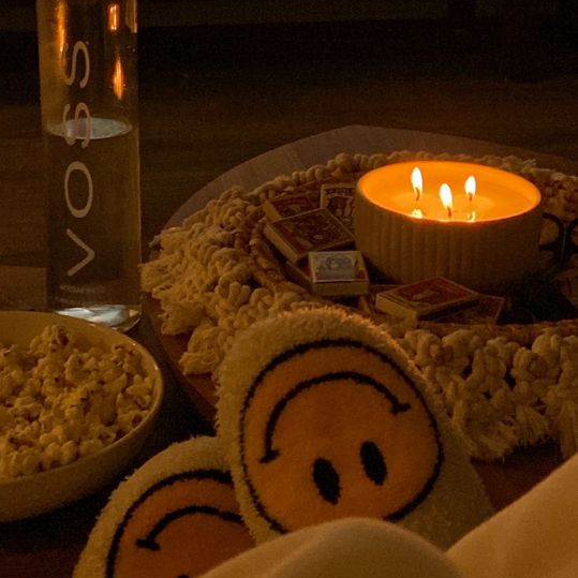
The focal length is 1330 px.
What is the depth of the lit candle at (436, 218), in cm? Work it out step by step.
Endpoints: (353, 223), (542, 223)
True size ≈ 14.0 cm
Apparent size = 542 - 353 = 189 px
Distance = focal length · true size / apparent size = 1330 · 14.0 / 189 = 98.5 cm
